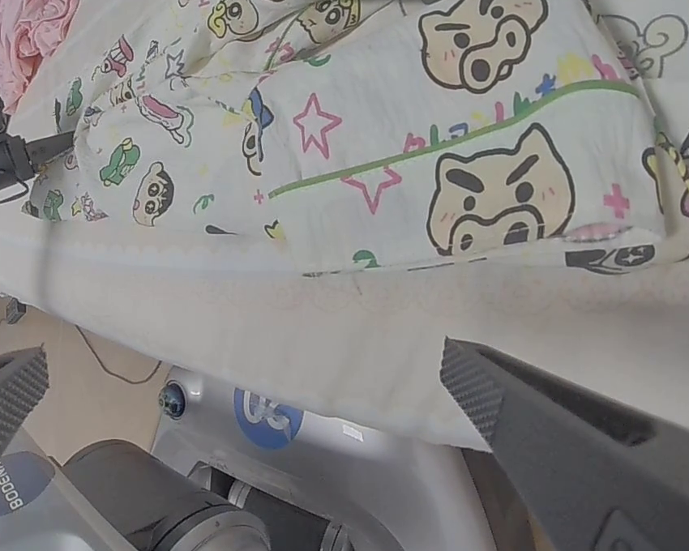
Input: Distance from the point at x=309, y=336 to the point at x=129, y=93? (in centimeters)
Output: Just about 25.4 centimeters.
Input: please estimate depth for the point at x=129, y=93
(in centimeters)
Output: Its depth is about 29.6 centimeters.
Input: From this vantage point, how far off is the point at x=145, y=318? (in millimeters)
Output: Roughly 295 millimeters from the viewpoint.
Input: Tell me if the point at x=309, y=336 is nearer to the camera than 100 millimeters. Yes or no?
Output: No
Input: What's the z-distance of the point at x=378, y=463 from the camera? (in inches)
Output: Looks like 14.3 inches.
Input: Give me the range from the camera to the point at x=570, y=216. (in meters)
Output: Estimated at 0.111 meters.
